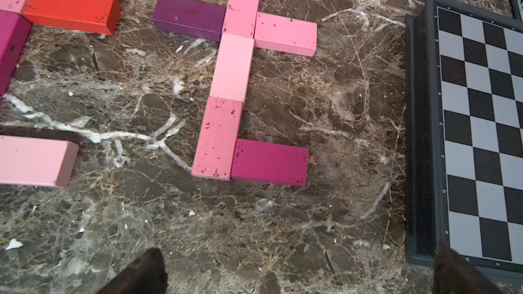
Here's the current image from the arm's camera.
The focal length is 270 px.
Between the checkered board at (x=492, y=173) and the magenta block at (x=265, y=162), which lies closer to the gripper fingers? Reply in plain English.
Of the checkered board and the magenta block at (x=265, y=162), the manipulator's fingertips sit nearer to the magenta block.
